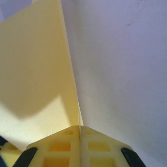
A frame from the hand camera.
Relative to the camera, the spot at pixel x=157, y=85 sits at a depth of 2.7 inches.
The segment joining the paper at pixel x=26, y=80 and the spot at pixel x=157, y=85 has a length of 3.4 inches.
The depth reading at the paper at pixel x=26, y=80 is 4.0 inches.
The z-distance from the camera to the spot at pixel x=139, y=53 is 2.7 inches.
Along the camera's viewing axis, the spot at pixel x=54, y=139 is 2.8 inches out.
